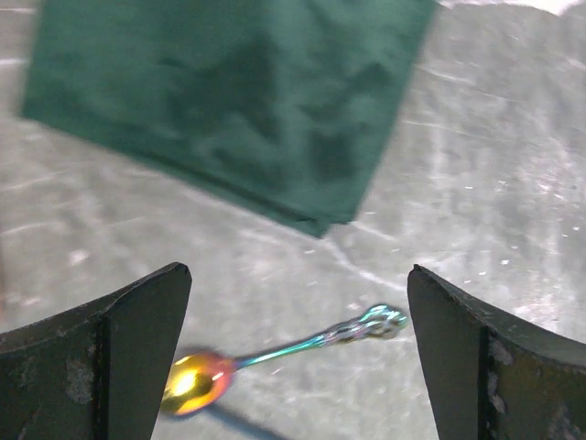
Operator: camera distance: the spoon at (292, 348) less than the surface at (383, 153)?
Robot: no
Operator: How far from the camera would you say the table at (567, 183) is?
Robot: 22.2 centimetres
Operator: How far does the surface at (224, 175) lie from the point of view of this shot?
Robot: 27.5 centimetres
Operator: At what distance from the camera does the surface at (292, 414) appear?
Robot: 30.9 centimetres
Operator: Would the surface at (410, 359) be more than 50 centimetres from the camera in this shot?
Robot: no
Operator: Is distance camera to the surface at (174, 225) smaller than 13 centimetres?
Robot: no
